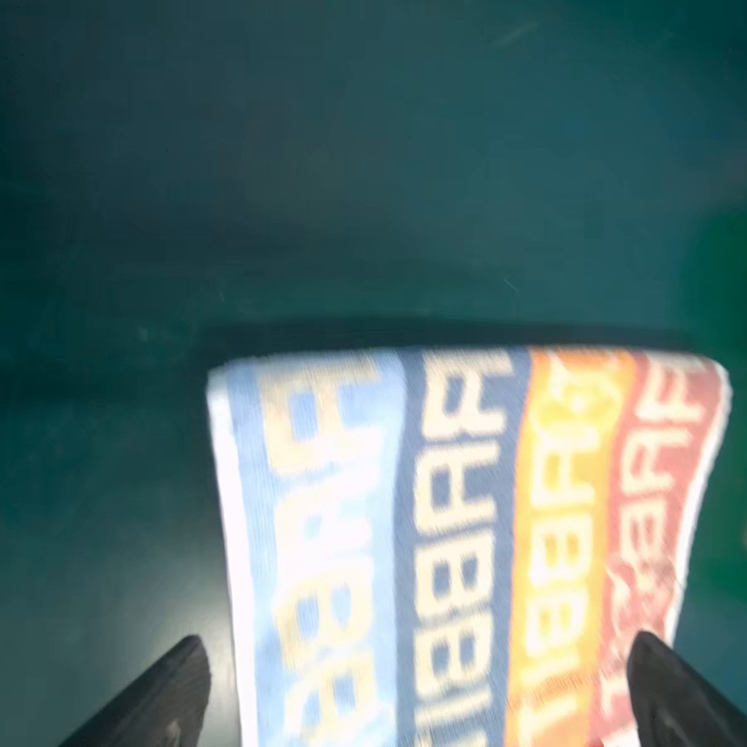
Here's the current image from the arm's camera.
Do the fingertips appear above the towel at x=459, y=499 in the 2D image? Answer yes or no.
No.

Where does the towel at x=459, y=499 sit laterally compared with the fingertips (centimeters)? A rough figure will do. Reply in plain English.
The left/right gap between the gripper fingers and the towel at x=459, y=499 measures 2 cm to the right.

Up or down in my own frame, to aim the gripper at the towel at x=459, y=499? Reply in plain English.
For pointing at the towel at x=459, y=499, the required vertical shift in the end effector's frame is down.

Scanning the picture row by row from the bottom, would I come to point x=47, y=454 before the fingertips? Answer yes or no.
No.

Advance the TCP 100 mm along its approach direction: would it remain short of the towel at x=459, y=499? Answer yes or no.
No

